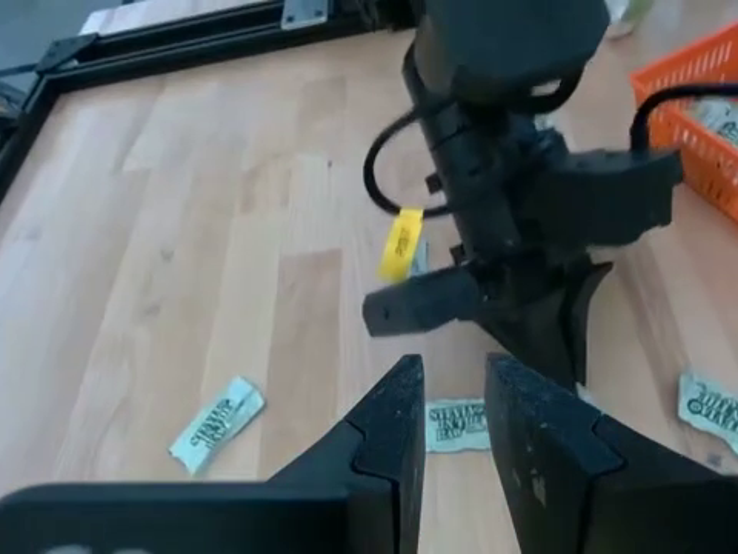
Prompt: If someone accidentally deleted half the image and the small white sachet @ column 726, row 416 survived, which half went, left or right?
Response: left

Prompt: Want the small white sachet @ column 726, row 416 farther from the image centre? Push it from which side, left or right?
Response: left

